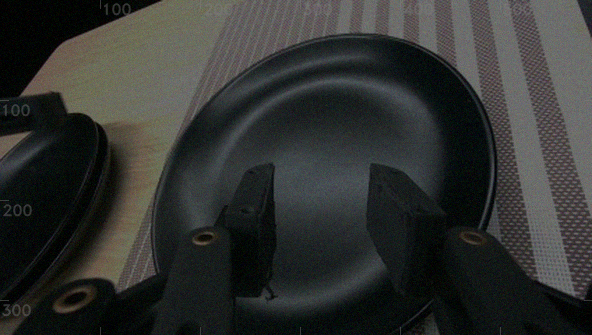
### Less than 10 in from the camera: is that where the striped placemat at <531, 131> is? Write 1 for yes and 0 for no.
1

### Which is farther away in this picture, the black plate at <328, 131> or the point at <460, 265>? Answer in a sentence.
Of the two, the black plate at <328, 131> and the point at <460, 265>, the farther is the black plate at <328, 131>.

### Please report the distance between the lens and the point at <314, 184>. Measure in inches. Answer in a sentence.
The camera is separated from the point at <314, 184> by 7.8 in.

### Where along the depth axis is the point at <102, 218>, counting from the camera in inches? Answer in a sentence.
By my estimate, the point at <102, 218> is 11.1 in from the camera.

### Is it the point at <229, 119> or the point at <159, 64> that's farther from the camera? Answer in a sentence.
Of the point at <229, 119> and the point at <159, 64>, the more distant from the viewpoint is the point at <159, 64>.

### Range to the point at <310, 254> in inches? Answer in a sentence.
The point at <310, 254> lies at roughly 6.9 in from the camera.

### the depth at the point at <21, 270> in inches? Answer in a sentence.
The point at <21, 270> is at a depth of 10.6 in.

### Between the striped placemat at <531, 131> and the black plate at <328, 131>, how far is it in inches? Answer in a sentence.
The vector from the black plate at <328, 131> to the striped placemat at <531, 131> has a length of 4.5 in.

